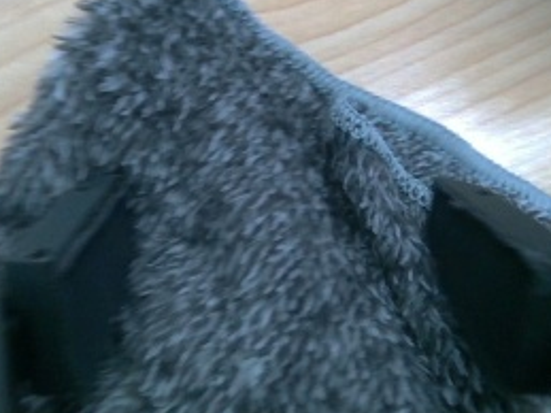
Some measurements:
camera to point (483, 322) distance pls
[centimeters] ~8 cm
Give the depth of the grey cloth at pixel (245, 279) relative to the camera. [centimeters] ~9 cm
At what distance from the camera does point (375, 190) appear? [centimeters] ~10 cm
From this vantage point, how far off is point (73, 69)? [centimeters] ~10 cm
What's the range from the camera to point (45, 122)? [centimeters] ~10 cm
